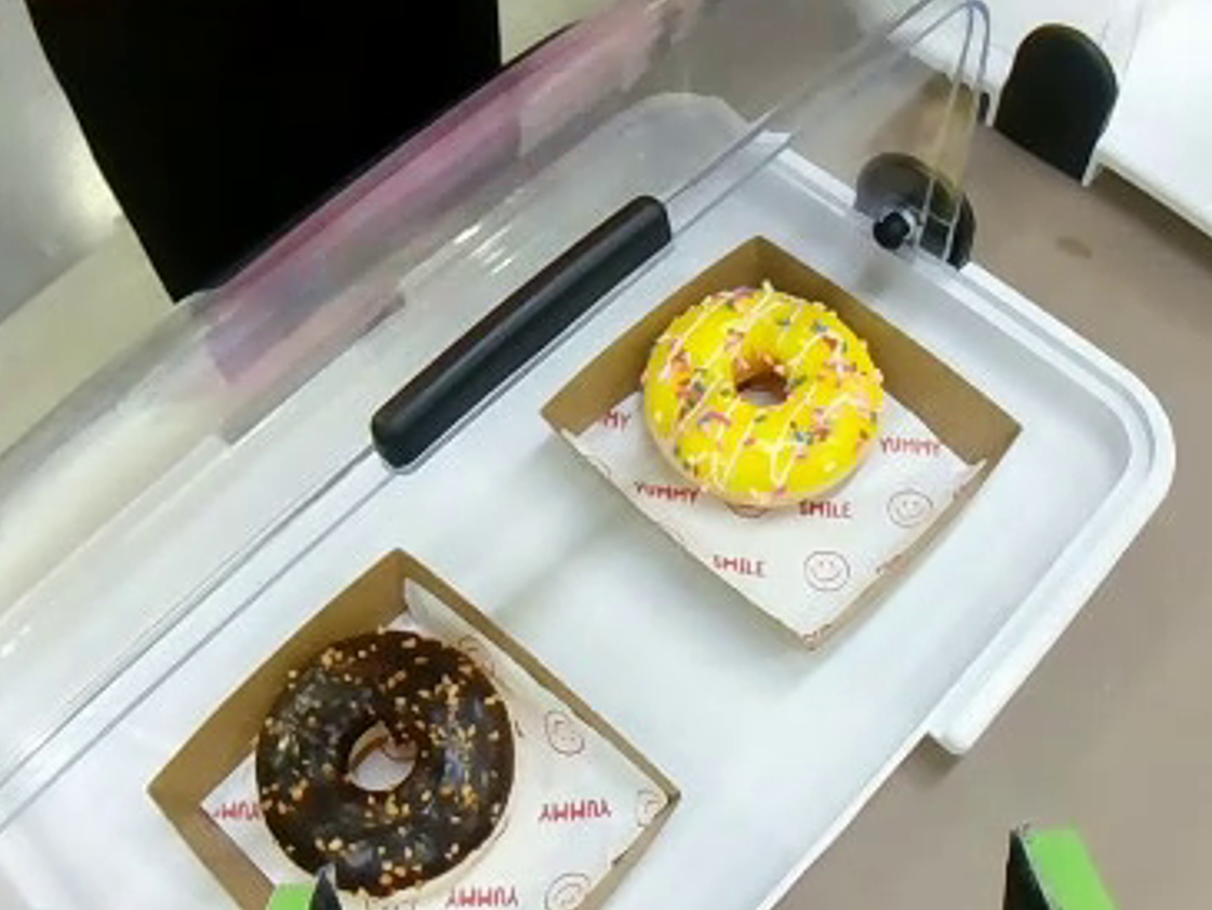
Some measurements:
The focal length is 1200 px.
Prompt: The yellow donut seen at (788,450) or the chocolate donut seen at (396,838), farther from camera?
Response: the yellow donut

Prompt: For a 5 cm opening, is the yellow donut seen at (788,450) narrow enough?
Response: no

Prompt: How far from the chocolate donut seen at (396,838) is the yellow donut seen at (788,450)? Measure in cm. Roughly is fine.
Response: 20 cm

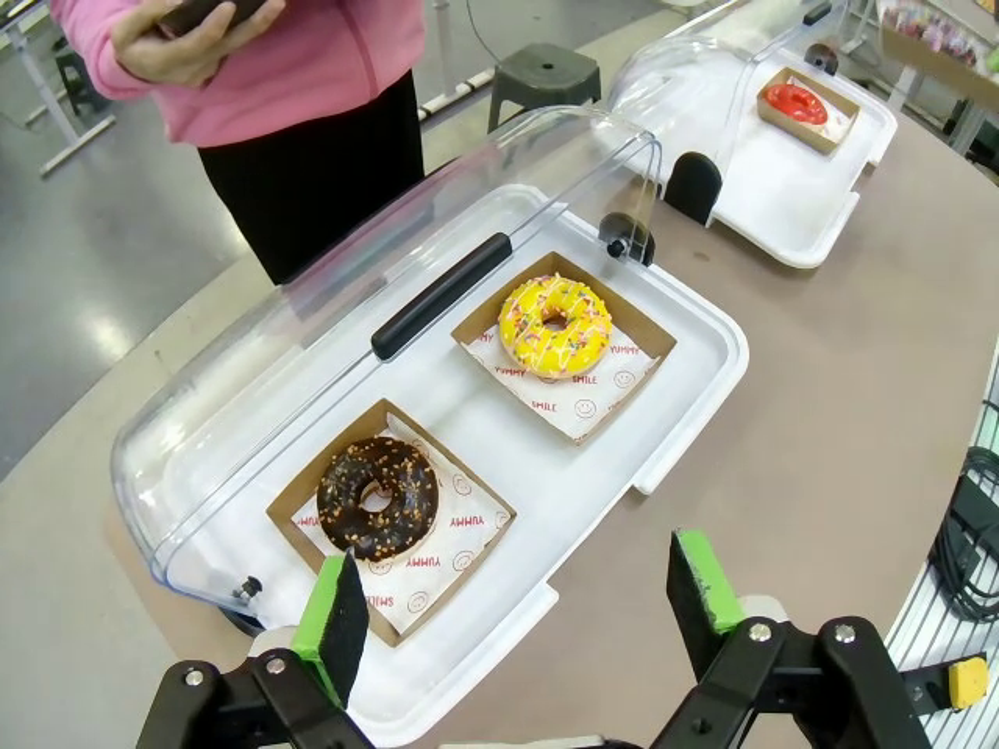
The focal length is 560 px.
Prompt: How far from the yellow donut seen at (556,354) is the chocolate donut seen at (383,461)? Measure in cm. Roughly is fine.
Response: 16 cm

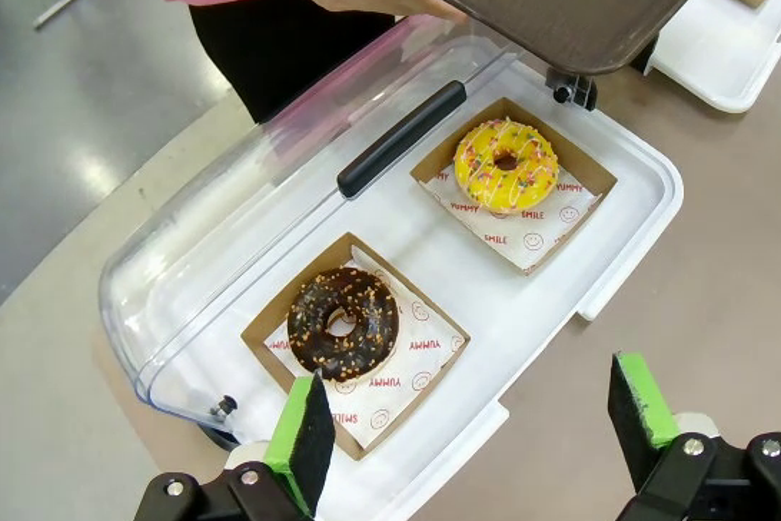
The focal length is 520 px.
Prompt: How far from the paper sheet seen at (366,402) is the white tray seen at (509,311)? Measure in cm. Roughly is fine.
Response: 14 cm

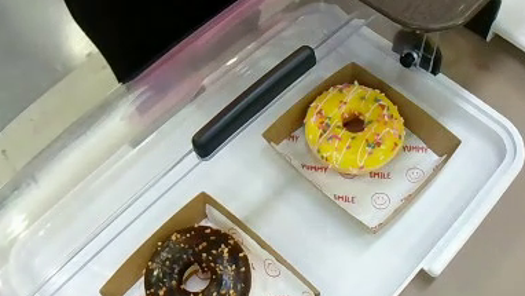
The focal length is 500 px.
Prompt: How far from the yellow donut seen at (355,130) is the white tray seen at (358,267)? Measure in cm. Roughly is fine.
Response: 13 cm

